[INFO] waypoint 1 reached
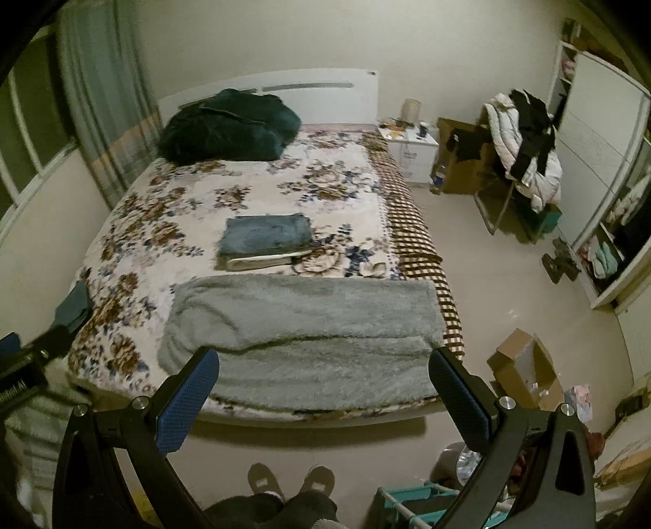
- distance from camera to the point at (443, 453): 31.8 in.
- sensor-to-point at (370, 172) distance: 46.8 in.
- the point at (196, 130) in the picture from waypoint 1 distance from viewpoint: 44.9 in.
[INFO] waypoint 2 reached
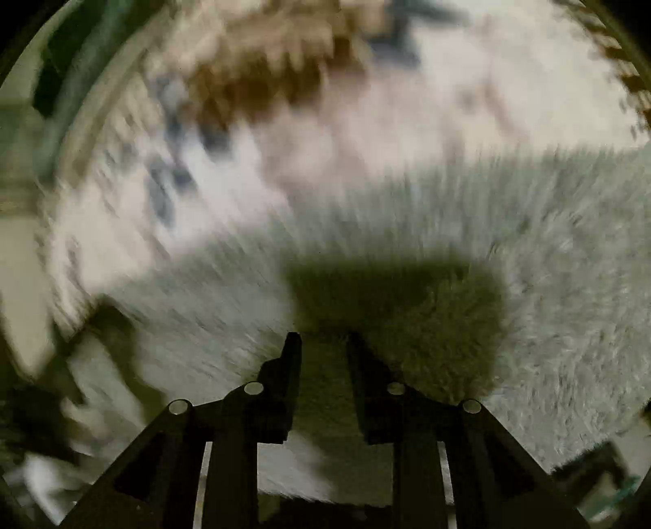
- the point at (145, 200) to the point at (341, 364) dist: 5.2 in.
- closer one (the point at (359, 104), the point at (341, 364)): The point at (359, 104).
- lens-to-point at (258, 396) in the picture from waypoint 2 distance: 2.7 in.
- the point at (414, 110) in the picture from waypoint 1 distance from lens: 63.4 in.
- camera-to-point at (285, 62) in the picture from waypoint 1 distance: 51.0 in.
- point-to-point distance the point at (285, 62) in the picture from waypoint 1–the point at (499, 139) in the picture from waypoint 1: 64.5 in.
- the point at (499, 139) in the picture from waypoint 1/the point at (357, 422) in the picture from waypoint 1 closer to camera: The point at (357, 422) in the picture from waypoint 1.
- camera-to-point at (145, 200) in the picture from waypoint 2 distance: 4.3 in.
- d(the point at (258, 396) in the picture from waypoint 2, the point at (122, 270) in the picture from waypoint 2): 5.3 in.
